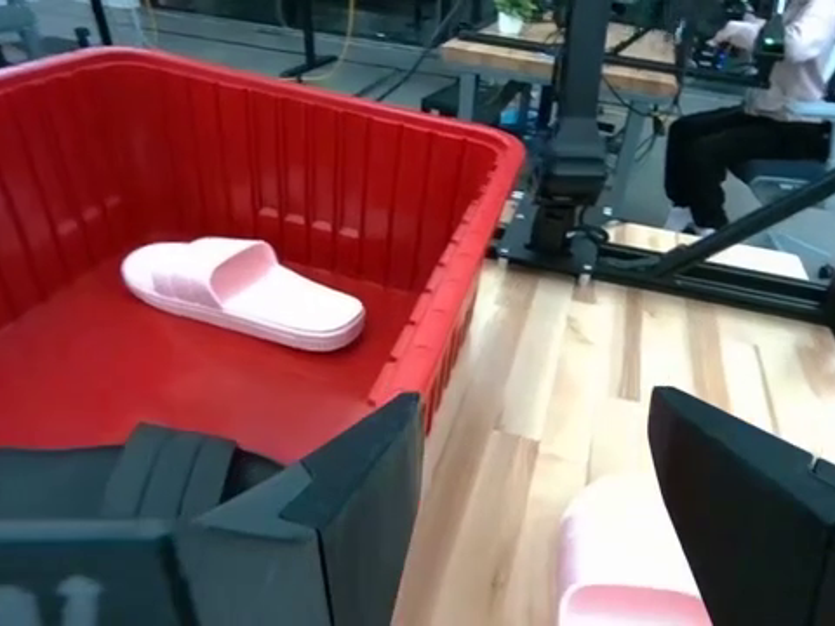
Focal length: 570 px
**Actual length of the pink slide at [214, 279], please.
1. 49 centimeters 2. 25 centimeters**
2

